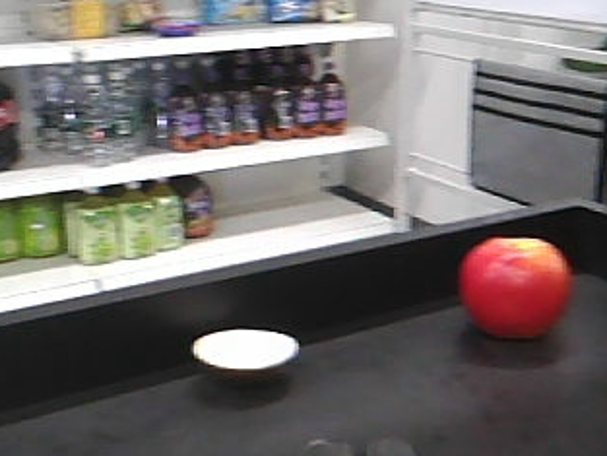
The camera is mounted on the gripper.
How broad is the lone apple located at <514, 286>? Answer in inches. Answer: Roughly 3.8 inches.
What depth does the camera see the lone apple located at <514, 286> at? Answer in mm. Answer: Roughly 827 millimetres.
